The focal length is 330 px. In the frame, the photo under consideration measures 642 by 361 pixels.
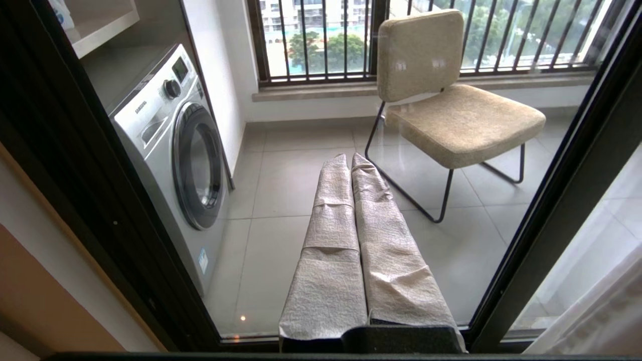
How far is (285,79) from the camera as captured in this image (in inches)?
85.59

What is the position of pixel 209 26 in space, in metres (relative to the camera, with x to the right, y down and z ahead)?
(-0.549, -0.789, 1.570)

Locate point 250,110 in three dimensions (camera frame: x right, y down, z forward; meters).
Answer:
(-0.480, -0.522, 2.166)

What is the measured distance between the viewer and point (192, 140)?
121.7 centimetres

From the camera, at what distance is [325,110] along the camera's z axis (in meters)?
2.187

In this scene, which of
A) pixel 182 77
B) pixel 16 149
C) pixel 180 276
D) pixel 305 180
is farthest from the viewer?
pixel 305 180

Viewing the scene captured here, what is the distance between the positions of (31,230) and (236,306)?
886mm

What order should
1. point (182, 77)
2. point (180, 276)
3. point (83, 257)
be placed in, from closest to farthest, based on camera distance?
point (83, 257) → point (180, 276) → point (182, 77)

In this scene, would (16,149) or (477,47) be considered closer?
(16,149)

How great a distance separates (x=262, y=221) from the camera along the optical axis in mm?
1633

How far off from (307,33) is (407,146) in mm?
925

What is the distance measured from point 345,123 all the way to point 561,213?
5.507 feet

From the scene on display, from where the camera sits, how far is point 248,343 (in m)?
1.150

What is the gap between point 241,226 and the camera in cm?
161.6

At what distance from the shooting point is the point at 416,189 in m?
1.771

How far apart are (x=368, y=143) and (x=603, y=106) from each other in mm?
1454

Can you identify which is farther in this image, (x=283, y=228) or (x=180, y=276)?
(x=283, y=228)

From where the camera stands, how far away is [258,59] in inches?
81.92

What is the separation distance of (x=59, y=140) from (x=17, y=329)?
1.555ft

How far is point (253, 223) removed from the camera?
5.349ft

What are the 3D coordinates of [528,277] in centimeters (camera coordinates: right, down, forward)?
(51.0, 21.7, 80.4)

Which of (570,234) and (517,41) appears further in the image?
(517,41)

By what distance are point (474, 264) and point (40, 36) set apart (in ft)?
5.053
